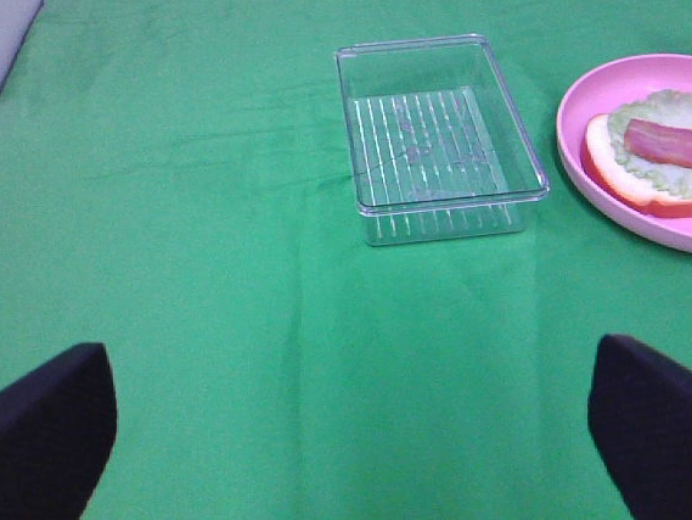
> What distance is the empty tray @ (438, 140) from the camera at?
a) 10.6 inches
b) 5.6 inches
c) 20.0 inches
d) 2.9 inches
c
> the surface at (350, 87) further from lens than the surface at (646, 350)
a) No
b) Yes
b
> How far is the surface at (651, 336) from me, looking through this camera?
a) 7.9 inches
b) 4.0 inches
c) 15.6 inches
c
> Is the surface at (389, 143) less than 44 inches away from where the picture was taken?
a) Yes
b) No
a
